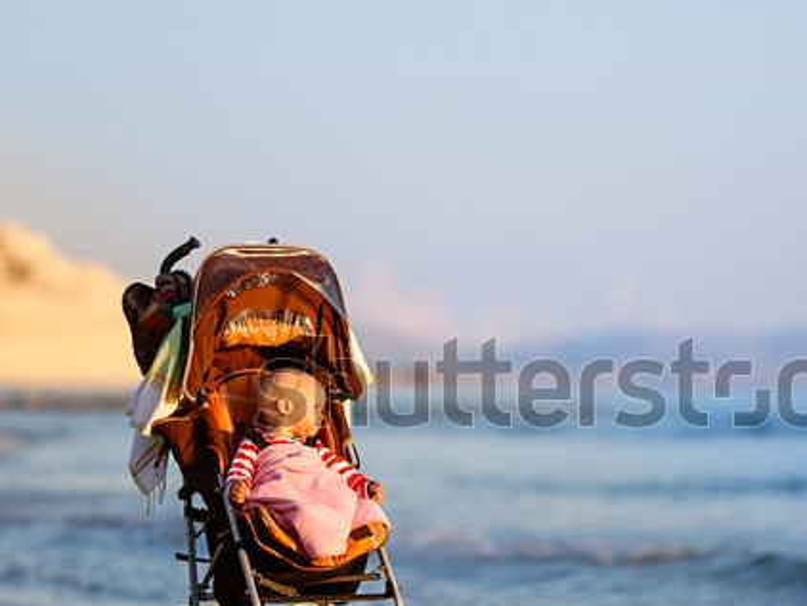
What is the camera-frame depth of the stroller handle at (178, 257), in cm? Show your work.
Edge pixels: (158, 274), (198, 239)
Actual span parallel to the image plane ≈ 25.3 cm
Apparent span = √((198 - 158)² + (274 - 239)²) = 53 px
Focal length ≈ 3480 px
Distance from the camera = focal length × actual span / apparent span = 3480 × 25.3 / 53 = 1661.2 cm
